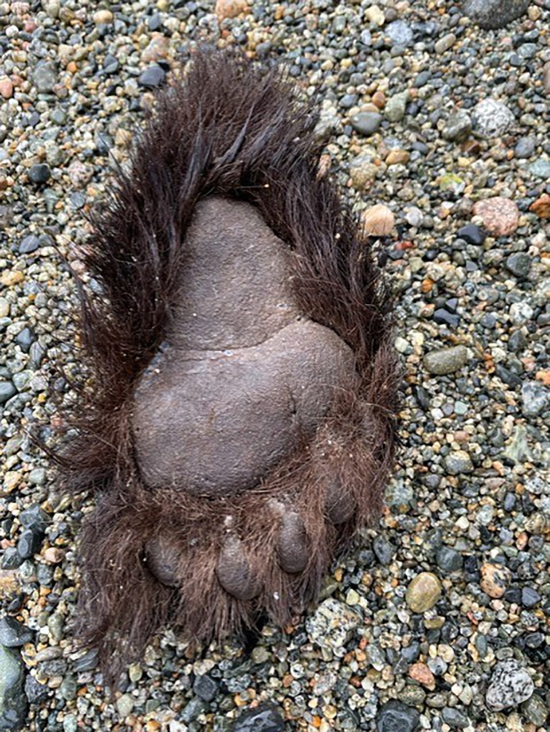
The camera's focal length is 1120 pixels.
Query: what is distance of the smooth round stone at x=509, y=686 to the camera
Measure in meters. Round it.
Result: 0.44 m
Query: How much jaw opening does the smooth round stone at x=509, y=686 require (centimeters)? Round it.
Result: 2 cm
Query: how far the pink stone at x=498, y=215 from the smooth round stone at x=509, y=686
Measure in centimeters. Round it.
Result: 21 cm
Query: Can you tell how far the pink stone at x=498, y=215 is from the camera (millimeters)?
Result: 506 mm
